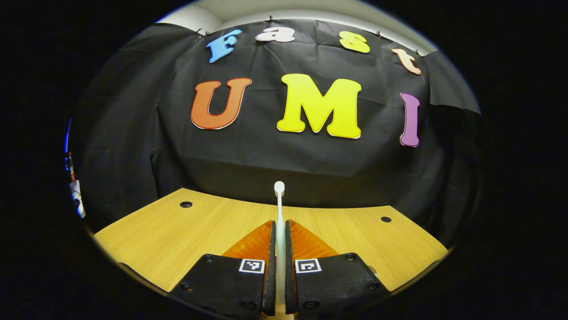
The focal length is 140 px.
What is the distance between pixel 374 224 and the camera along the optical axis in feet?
1.250

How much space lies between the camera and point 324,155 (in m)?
0.500

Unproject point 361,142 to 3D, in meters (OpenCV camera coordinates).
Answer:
(0.307, -0.097, 0.486)

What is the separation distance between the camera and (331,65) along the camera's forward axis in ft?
1.524

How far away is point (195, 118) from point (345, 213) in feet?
2.527

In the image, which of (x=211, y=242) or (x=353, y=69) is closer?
(x=211, y=242)

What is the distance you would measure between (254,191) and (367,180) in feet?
1.521

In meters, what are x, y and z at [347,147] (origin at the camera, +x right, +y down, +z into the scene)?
(0.244, -0.069, 0.493)

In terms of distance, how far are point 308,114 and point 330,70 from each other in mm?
283

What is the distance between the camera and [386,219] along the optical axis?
0.404 metres

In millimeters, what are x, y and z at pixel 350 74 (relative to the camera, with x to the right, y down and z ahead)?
(303, -456, 458)

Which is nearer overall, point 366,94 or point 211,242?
point 211,242

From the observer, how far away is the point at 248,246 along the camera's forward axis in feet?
0.271

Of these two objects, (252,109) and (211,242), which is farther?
(252,109)

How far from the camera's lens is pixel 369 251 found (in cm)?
25.3

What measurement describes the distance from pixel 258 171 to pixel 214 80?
0.529m

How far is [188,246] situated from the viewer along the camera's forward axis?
0.227 metres

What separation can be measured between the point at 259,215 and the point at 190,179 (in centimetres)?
39.0

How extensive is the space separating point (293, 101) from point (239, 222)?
516 millimetres

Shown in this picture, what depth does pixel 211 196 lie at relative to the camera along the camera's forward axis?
0.541 metres

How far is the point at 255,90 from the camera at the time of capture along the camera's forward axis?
1.668ft
